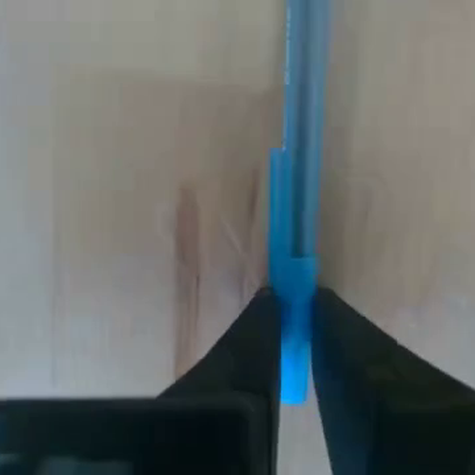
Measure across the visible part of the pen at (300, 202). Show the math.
Actual size ≈ 1.1 cm
Endpoints: (270, 201), (318, 203)
Size in pixels = sqrt((318 - 270)^2 + (203 - 201)^2) = 48 px
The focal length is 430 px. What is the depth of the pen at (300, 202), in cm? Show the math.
Distance = focal length * actual size / size in pixels = 430 * 1.1 / 48 = 9.9 cm
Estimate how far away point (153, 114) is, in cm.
9.0
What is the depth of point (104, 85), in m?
0.09
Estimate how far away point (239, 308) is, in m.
0.10
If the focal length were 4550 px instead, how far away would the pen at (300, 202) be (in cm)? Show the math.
Distance = focal length * actual size / size in pixels = 4550 * 1.1 / 48 = 104.3 cm
